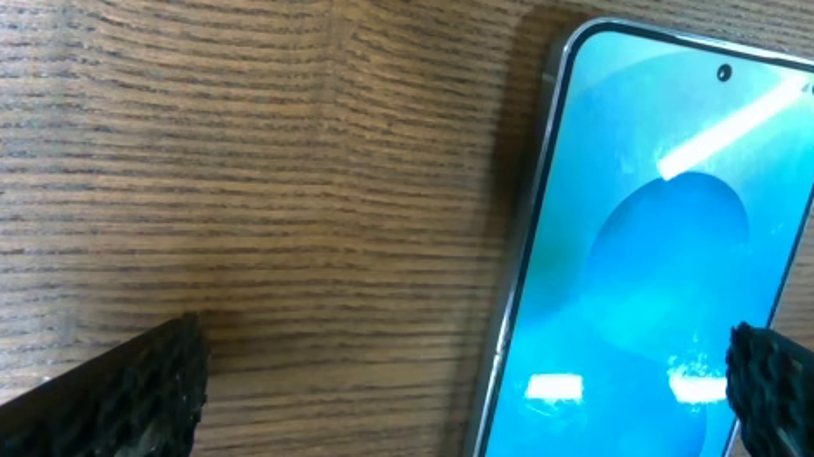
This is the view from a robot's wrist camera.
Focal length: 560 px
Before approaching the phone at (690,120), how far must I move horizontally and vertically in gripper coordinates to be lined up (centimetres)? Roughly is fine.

4 cm right; 3 cm up

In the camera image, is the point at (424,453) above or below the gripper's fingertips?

below

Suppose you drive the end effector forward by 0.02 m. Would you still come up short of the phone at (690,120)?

yes

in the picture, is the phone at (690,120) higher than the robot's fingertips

yes

